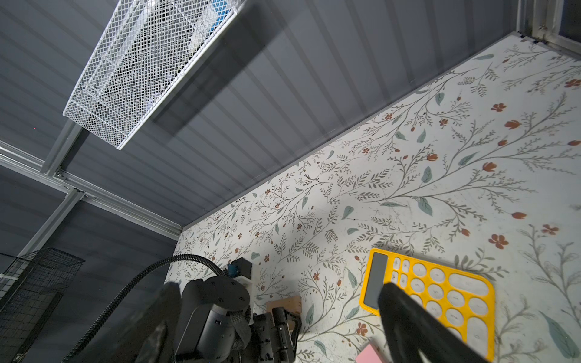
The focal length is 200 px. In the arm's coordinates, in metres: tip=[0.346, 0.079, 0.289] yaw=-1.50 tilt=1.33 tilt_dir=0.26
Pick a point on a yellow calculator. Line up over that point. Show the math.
Yellow calculator: pixel (440, 292)
Spot straight below the gripper: (419, 357)
Error right in the image: about 0.054 m
Error up in the image: about 0.054 m
Image right, in the arm's axes = (cos(yaw), sin(yaw)) = (cos(-1.50), sin(-1.50)) = (0.071, -0.997)
Image up, in the arm's axes = (-sin(yaw), cos(yaw)) = (0.997, 0.071)
Move = error right * image right + error up * image up = 0.054 * (0.071, -0.997) + 0.054 * (0.997, 0.071) = (0.058, -0.050) m
Goal = tip + move = (0.346, 0.079) + (0.058, -0.050) = (0.404, 0.029) m
Distance to move = sqrt(0.058^2 + (-0.050)^2) = 0.077 m
Lined up to begin with (within 0.02 m)? 0.077 >= 0.02, so no
